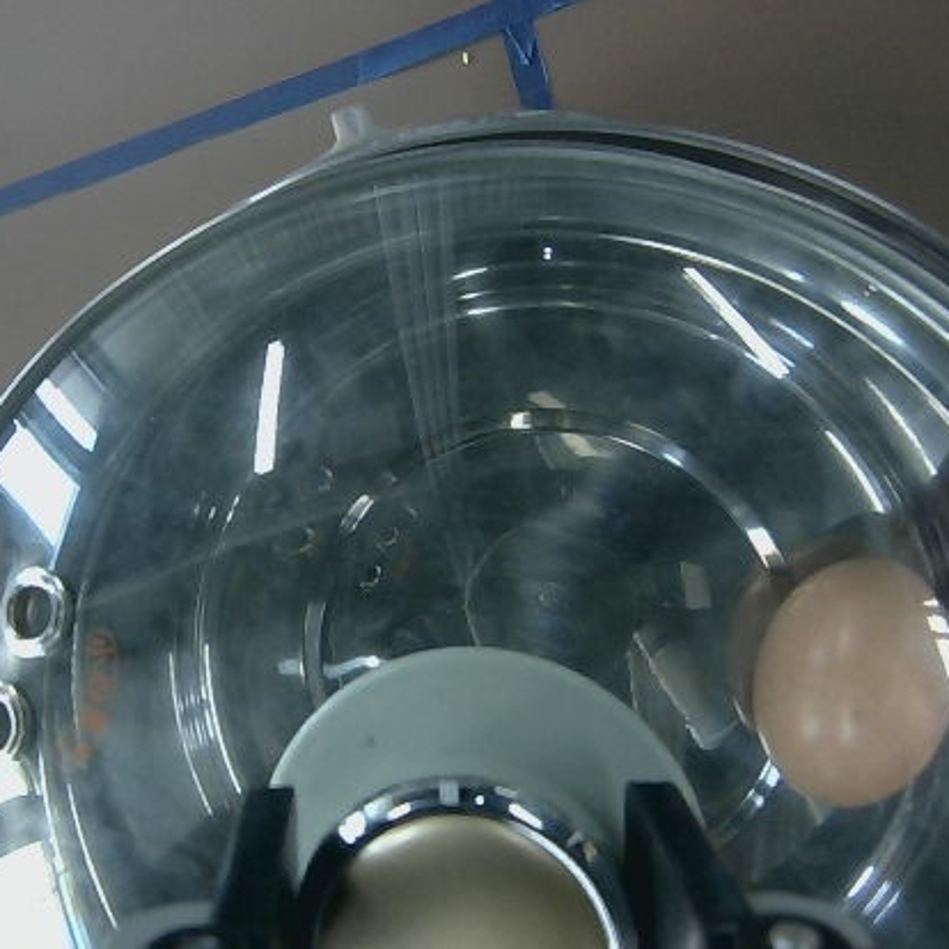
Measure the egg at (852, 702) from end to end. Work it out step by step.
Physical size ≈ 5.7 cm
Edge pixels: (852, 560), (852, 805)
Apparent size = 805 − 560 = 245 px
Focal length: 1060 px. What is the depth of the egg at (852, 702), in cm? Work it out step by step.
Distance = focal length × physical size ÷ apparent size = 1060 × 5.7 ÷ 245 = 24.7 cm
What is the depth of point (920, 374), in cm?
19.6
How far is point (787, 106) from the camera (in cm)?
30.9
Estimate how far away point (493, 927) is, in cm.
13.5
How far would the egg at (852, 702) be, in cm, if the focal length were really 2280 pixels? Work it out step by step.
Distance = focal length × physical size ÷ apparent size = 2280 × 5.7 ÷ 245 = 53.0 cm
